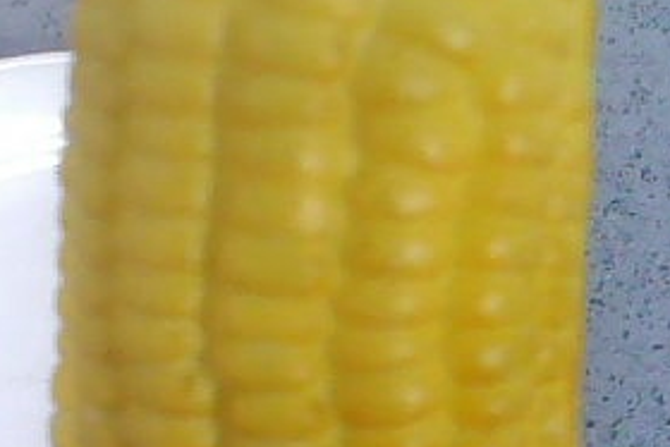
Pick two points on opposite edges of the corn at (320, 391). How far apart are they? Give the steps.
True size ~ 4.4 cm
Edge pixels: (55, 381), (576, 401)
Apparent size = sqrt((576 - 55)**2 + (401 - 381)**2) = 521 px
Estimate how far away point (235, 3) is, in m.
0.09
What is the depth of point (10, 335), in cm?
32.2
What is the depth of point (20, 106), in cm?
33.1
